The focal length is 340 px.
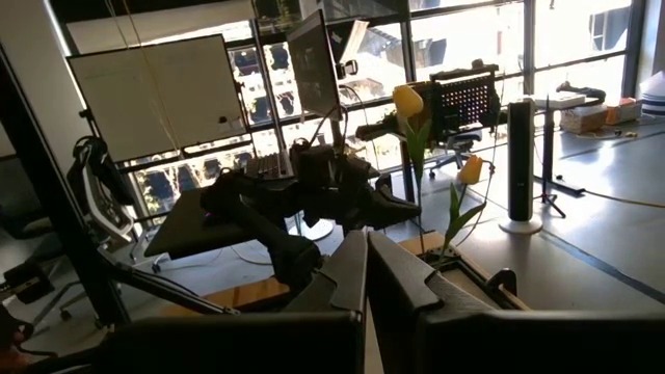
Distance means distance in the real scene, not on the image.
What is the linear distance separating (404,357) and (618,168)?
404.3 cm

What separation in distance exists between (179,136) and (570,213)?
10.864 feet

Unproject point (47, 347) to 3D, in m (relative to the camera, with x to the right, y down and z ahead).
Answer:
(-1.852, 1.018, 2.108)

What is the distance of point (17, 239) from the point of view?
8.922ft

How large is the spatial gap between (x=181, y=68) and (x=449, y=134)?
2.30 metres

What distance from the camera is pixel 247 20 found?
3284 mm

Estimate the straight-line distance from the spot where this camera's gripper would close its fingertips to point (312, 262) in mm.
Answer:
603

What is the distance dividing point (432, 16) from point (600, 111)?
250.9cm

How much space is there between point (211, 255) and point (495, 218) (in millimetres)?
2368

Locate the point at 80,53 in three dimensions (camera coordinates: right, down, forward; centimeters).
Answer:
(-228.8, -118.0, 293.5)

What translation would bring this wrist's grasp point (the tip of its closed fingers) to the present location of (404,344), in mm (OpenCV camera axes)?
(2, 12, -44)

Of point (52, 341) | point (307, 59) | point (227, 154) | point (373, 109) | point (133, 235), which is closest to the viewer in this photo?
point (307, 59)

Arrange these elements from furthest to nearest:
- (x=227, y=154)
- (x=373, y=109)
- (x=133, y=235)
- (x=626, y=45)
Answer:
(x=626, y=45) → (x=373, y=109) → (x=227, y=154) → (x=133, y=235)

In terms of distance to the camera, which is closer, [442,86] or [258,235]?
[258,235]

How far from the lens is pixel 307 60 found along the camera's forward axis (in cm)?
122.3

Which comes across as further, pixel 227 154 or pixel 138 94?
pixel 227 154

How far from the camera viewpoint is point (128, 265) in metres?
0.63

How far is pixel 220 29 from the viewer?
10.653 ft

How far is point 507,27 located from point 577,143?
5.258 feet

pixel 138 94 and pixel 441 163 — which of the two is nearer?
pixel 138 94

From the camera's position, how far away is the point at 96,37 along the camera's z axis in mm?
2962

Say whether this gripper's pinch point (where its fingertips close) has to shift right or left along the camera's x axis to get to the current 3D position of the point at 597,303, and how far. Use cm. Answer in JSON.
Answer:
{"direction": "right", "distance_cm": 131.2}

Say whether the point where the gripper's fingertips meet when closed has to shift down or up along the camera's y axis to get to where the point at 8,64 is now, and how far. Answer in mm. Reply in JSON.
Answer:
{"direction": "up", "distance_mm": 202}

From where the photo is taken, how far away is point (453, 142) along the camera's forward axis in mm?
3544

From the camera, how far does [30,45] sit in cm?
269.9

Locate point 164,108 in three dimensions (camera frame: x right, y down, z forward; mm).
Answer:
(-1516, -681, 2899)

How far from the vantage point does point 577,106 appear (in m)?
2.54
